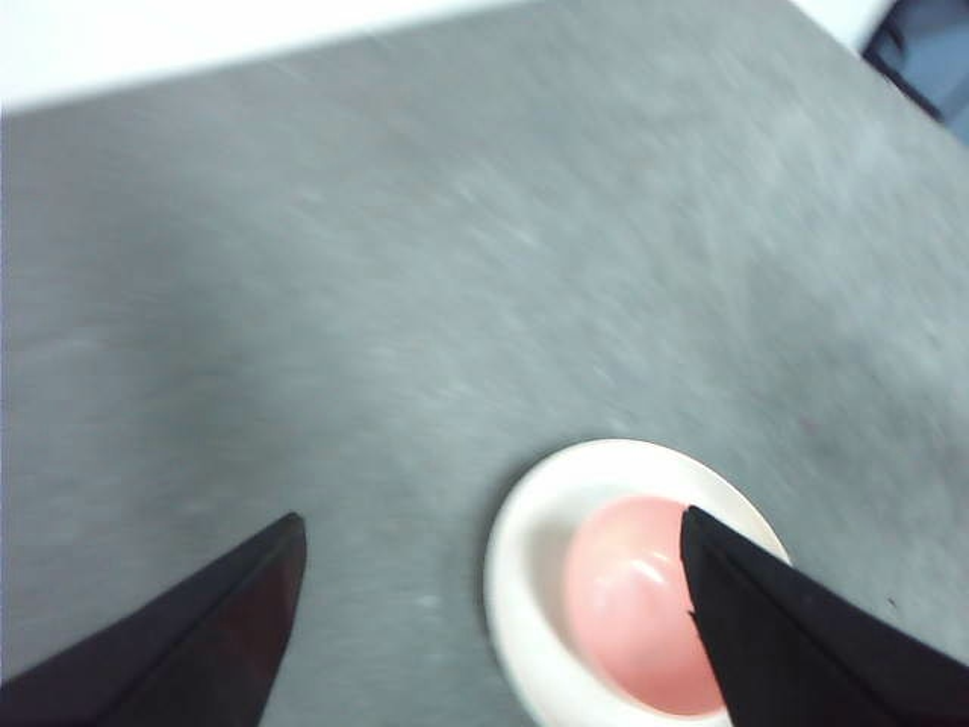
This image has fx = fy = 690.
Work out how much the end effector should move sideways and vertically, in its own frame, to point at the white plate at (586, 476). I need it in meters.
It's 0.061 m to the right and 0.164 m down.
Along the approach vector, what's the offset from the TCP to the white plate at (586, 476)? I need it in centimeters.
Around 30.6 cm to go.
